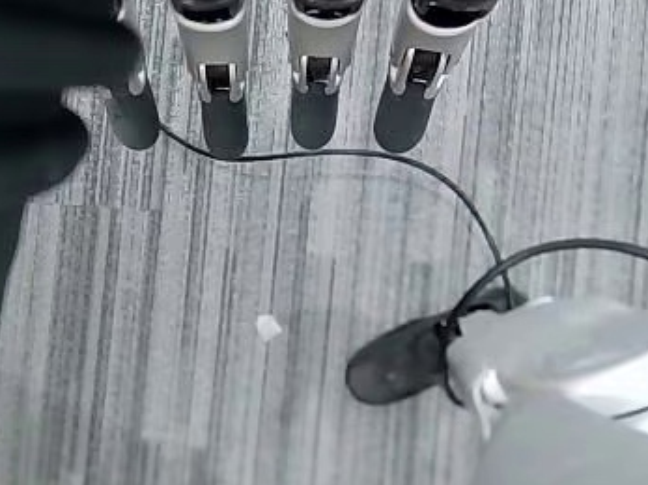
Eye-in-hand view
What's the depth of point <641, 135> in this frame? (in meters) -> approx. 0.627 meters
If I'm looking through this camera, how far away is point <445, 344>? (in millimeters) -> approx. 574 millimeters
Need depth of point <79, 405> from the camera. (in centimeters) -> approx. 61.1 centimeters
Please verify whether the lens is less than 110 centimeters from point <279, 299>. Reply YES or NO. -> YES
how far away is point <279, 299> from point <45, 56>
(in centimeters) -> approx. 56.9 centimeters
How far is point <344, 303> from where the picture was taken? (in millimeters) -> approx. 617 millimeters
